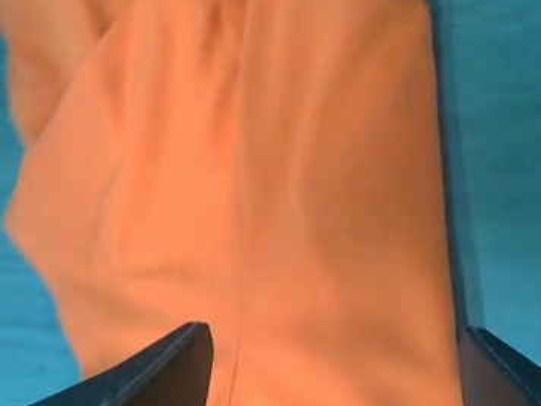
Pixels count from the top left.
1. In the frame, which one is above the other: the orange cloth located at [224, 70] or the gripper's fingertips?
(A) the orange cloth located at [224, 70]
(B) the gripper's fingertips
(A)
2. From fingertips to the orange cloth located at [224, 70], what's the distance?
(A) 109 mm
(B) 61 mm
(A)
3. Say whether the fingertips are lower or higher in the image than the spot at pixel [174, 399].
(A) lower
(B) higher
(B)
